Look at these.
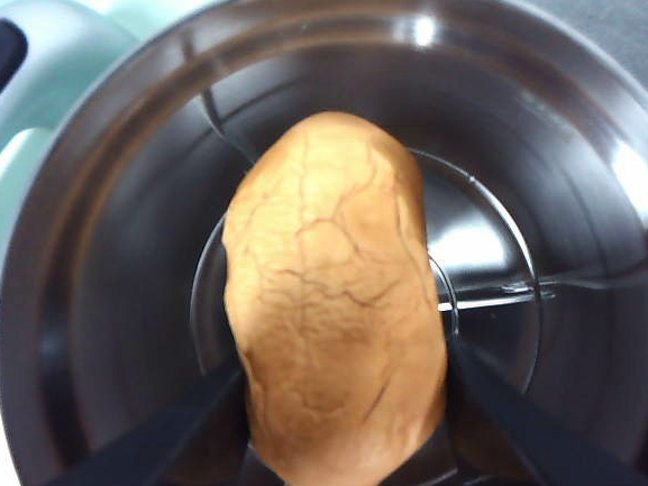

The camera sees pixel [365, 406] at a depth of 10.3 centimetres.
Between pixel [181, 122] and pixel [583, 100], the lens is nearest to pixel [583, 100].
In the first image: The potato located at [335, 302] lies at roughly 10.4 centimetres from the camera.
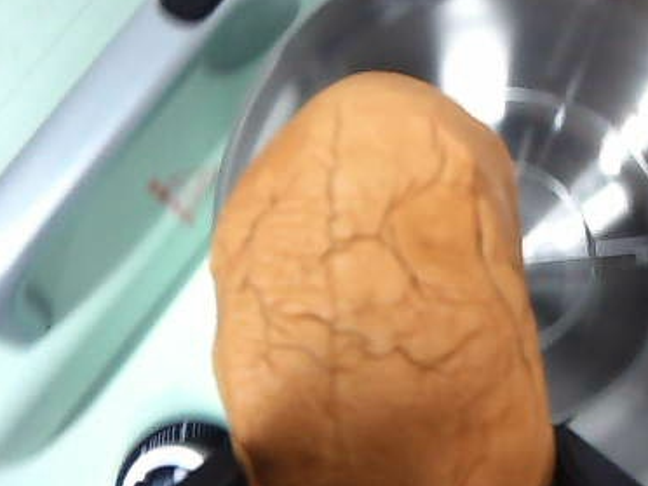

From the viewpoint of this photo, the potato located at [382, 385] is 10.0 centimetres away.
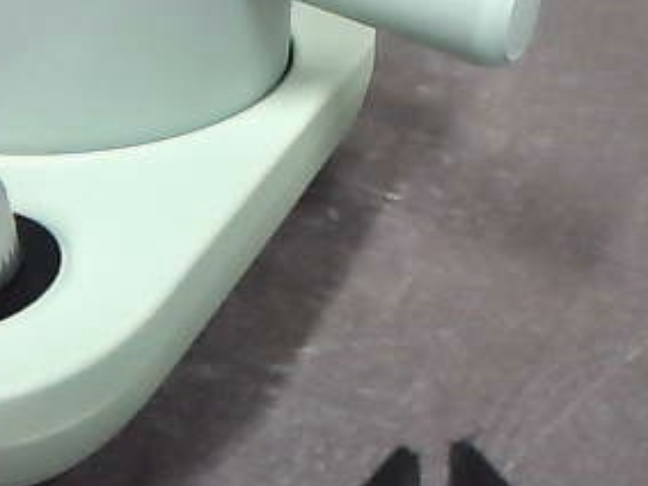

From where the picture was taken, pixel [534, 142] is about 43.7 centimetres away.
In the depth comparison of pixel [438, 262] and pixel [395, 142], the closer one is pixel [438, 262].
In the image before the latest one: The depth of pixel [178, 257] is 28.1 centimetres.
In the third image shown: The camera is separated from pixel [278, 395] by 30.3 centimetres.
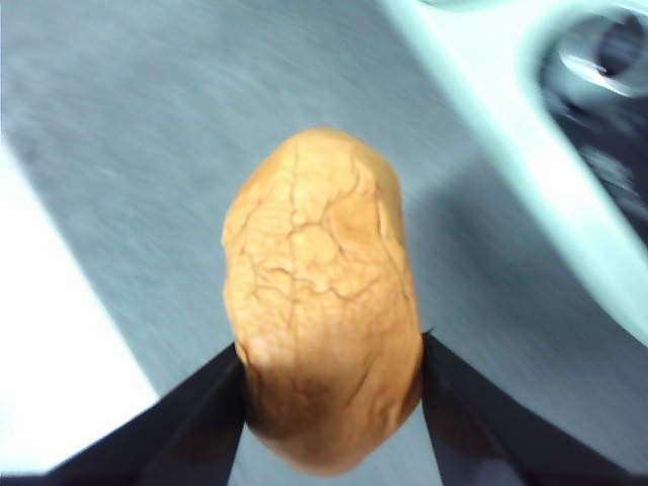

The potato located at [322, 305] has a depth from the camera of 9.9 centimetres.
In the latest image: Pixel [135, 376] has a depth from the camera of 24.9 centimetres.
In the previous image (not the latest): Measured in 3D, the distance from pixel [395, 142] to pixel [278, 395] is 15.9 centimetres.
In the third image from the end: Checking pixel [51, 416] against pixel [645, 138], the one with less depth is pixel [645, 138].
